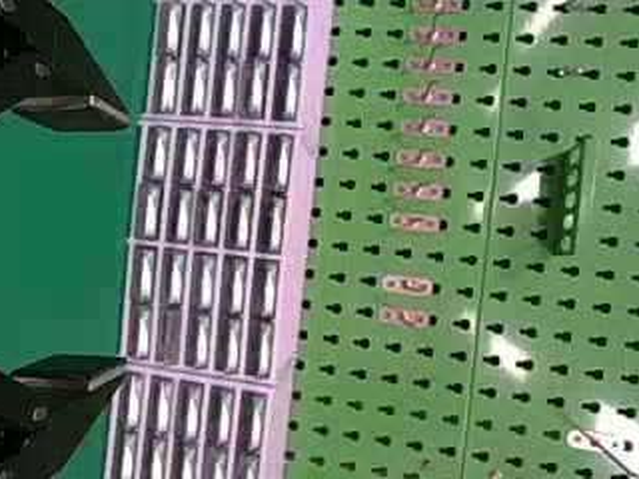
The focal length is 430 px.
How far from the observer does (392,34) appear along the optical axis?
69.9 cm

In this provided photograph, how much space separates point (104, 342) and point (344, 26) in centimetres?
59.0

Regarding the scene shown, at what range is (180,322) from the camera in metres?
0.564

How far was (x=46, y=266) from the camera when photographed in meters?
0.444

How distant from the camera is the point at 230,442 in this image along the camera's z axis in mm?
543

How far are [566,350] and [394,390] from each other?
0.261 metres

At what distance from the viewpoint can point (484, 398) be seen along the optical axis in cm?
65.0

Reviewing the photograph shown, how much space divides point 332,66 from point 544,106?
1.085 feet

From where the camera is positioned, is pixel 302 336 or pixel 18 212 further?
pixel 302 336

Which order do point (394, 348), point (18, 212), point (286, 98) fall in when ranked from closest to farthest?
point (18, 212) → point (286, 98) → point (394, 348)

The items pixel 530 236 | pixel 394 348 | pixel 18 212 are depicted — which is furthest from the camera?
pixel 394 348

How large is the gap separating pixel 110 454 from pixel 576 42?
2.912ft

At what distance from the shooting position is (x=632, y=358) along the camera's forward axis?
622 millimetres

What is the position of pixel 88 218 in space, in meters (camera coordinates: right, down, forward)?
(-0.271, -0.025, 0.503)

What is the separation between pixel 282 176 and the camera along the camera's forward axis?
1.787ft

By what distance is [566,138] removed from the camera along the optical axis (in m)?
0.645

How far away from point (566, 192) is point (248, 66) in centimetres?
47.4

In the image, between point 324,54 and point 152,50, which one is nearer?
point 152,50

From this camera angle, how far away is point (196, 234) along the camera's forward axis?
562 mm

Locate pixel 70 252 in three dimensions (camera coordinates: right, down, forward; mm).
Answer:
(-278, 15, 478)

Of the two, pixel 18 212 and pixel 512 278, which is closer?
pixel 18 212

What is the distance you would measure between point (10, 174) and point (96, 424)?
1.109 feet

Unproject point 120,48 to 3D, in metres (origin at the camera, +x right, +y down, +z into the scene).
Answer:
(-0.245, -0.236, 0.529)
